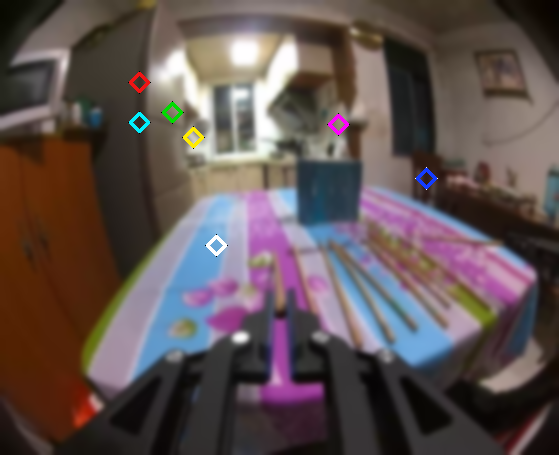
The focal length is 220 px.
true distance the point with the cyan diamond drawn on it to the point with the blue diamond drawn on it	231.7 cm
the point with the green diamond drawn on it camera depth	91.8 cm
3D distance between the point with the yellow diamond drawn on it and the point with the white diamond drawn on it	340.4 cm
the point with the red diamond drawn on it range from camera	58.3 cm
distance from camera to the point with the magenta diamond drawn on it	161.4 cm
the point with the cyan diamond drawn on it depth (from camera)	65.8 cm
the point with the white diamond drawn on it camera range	38.7 cm
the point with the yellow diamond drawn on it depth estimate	305.8 cm
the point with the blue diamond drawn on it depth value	172.5 cm
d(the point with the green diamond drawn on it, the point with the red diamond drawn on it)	33.6 cm
